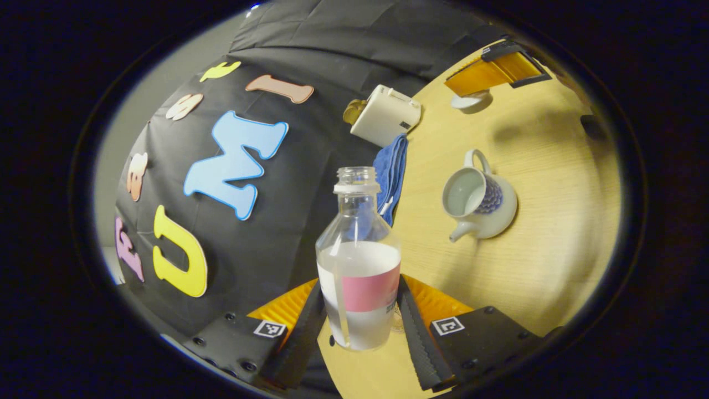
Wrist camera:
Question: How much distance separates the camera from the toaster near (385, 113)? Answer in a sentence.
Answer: From where the picture was taken, the toaster near (385, 113) is about 45.5 centimeters away.

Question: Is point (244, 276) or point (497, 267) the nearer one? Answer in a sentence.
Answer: In the depth comparison of point (244, 276) and point (497, 267), the closer one is point (497, 267).

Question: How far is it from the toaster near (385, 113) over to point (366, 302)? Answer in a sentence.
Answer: The distance from the toaster near (385, 113) to point (366, 302) is 52.0 centimeters.

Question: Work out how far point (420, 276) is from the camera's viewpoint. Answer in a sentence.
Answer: The estimated depth of point (420, 276) from the camera is 25.2 centimeters.

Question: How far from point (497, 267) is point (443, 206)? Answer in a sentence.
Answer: Measured in 3D, the distance from point (443, 206) to point (497, 267) is 10.8 centimeters.

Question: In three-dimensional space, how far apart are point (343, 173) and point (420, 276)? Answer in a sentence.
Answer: The distance of point (343, 173) from point (420, 276) is about 24.2 centimeters.

